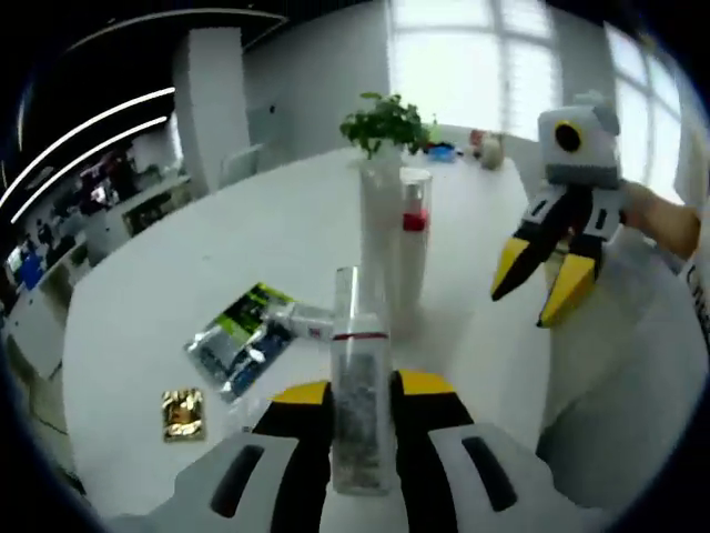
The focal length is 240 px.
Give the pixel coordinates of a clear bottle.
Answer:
[358,368]

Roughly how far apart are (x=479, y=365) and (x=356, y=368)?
0.606 ft

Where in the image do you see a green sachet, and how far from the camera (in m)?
(239,333), 0.260 m

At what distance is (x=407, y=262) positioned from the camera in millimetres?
213

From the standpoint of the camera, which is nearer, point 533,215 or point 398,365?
point 533,215

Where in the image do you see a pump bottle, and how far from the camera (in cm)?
(413, 261), 21.5 cm

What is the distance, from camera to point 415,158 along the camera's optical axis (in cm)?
114.5

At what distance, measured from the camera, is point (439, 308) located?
0.944ft

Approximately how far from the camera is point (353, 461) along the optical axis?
0.07 meters

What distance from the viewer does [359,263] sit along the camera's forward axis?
1.233 feet

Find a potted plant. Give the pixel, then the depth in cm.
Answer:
(385, 121), 81.3 cm

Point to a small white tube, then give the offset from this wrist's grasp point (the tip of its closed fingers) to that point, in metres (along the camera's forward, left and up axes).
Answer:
(307, 322), offset (0.120, 0.054, -0.010)

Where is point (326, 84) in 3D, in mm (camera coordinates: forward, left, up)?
(2176, 401, 2145)

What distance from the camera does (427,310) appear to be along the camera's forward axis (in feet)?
0.94

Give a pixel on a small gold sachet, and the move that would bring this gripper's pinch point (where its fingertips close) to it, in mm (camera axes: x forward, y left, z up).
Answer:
(183,412), offset (40, 191, -109)

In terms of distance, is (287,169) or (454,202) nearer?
(454,202)

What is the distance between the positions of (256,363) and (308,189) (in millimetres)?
630

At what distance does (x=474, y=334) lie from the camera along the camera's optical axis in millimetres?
248

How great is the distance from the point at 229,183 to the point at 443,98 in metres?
2.06

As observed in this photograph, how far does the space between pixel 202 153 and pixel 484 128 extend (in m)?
2.98

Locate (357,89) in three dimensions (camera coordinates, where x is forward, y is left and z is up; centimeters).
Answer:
(208.2, 3.1, 195.3)

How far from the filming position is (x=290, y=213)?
22.46 inches

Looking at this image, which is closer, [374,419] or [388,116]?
[374,419]
